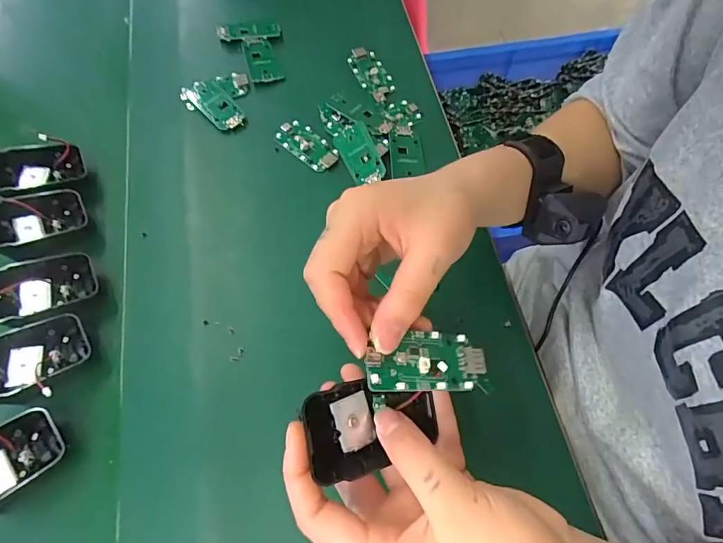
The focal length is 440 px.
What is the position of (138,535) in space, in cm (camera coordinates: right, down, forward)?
(-14.4, 17.1, 28.6)

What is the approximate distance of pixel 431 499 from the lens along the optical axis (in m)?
0.19

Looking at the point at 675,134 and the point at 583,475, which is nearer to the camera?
the point at 675,134

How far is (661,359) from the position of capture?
0.838 ft

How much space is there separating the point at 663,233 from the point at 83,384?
1.278ft

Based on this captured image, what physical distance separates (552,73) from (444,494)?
912 mm

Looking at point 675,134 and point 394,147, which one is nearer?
point 675,134

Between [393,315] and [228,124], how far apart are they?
28.9cm

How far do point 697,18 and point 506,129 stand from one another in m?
0.62

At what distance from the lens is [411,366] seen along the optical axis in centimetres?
22.0

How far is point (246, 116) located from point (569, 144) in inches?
11.29

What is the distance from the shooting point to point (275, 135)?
1.335 ft

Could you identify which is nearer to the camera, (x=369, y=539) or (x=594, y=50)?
(x=369, y=539)

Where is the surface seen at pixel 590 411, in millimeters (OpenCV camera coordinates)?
(163, 100, 315)

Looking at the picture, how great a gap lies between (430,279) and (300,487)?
0.12 meters

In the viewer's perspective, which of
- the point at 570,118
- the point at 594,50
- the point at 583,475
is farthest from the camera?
the point at 594,50

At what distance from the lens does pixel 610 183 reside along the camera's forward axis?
1.180ft

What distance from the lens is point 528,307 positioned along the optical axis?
421 millimetres

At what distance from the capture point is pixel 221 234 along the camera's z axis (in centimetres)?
37.2

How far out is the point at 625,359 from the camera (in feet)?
0.97

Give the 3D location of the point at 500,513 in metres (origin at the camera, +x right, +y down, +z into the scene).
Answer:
(0.058, 0.102, 0.186)

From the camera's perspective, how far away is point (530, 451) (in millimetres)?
326

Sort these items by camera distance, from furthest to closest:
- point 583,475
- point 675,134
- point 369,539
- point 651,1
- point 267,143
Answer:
point 267,143 → point 583,475 → point 651,1 → point 675,134 → point 369,539
